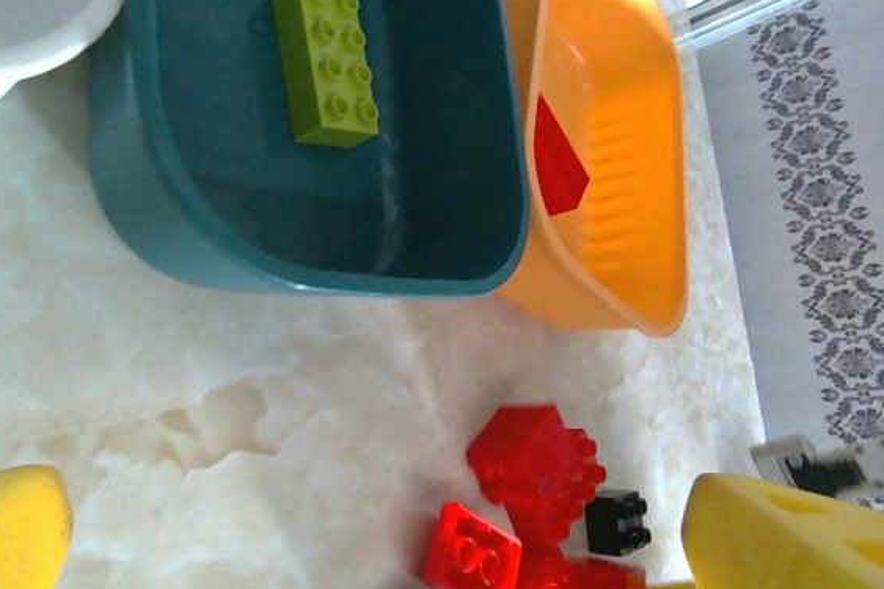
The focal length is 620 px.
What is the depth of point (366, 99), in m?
0.25
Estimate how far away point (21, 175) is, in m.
0.18
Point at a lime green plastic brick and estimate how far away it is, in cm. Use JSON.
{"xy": [327, 74], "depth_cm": 24.3}
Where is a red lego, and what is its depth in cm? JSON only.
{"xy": [473, 558], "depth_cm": 25.1}
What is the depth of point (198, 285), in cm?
20.6
